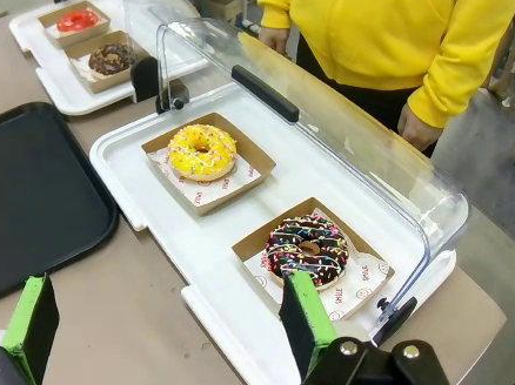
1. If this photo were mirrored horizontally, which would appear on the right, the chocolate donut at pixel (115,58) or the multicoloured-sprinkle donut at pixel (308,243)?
the chocolate donut
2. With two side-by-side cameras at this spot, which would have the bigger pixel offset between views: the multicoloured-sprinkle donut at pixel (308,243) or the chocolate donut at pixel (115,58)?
the multicoloured-sprinkle donut
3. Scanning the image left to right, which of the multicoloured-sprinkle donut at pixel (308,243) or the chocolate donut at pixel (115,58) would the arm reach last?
the multicoloured-sprinkle donut
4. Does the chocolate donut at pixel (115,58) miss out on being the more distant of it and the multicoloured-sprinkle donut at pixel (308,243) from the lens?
no
